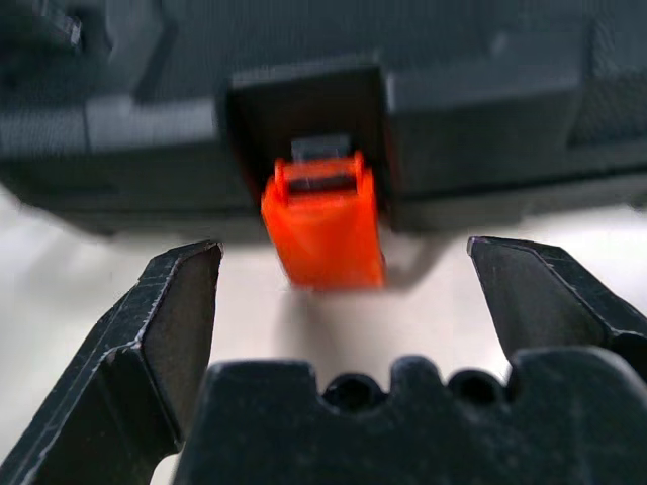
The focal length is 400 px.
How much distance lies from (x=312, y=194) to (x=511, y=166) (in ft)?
0.167

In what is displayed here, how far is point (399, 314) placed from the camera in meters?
0.128

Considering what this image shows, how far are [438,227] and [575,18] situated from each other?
0.064 meters

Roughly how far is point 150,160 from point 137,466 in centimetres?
7.4

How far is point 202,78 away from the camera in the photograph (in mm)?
101

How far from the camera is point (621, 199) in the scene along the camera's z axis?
0.386 ft

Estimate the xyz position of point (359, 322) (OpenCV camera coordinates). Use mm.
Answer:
(13, 26, 129)

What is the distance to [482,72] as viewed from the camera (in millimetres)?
86

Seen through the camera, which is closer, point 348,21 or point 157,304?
point 157,304

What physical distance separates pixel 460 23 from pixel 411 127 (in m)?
0.028

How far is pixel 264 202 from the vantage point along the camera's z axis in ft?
0.349

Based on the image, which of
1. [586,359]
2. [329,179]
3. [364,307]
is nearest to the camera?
[586,359]

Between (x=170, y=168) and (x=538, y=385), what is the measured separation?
3.79 inches

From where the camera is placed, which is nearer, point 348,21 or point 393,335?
point 348,21

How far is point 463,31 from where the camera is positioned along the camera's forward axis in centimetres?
9.0

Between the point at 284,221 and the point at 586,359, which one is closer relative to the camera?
the point at 586,359

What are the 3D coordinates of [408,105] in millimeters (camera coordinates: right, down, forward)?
(20, -30, 88)

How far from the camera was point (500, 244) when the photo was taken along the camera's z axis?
9.2 cm

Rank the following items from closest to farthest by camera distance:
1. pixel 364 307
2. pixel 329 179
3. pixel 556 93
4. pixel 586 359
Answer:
pixel 586 359 → pixel 556 93 → pixel 329 179 → pixel 364 307

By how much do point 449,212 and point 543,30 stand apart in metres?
0.050

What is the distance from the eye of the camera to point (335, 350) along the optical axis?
0.416ft

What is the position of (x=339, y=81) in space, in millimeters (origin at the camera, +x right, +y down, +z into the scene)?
(5, -38, 93)

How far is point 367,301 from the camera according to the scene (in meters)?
0.132
